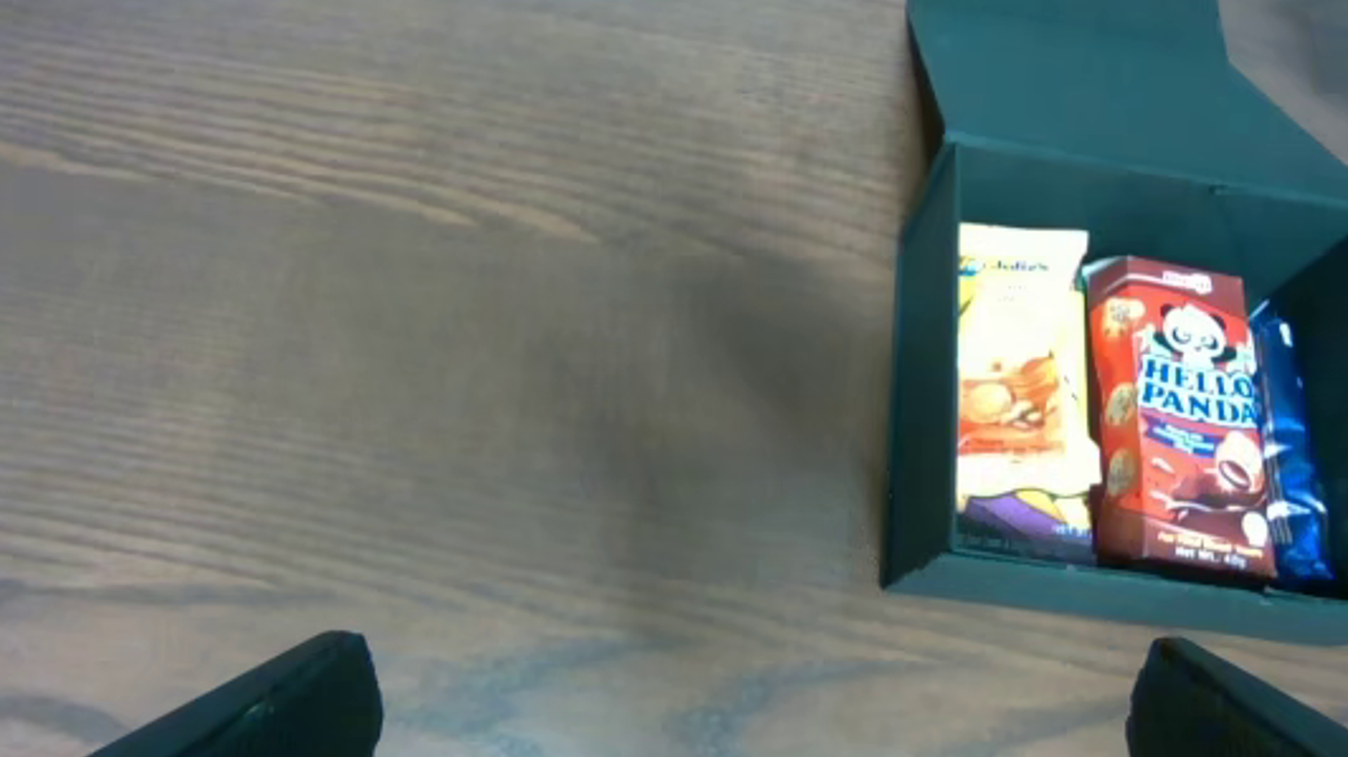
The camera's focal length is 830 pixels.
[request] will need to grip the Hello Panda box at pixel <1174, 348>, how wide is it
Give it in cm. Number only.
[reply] 6.7
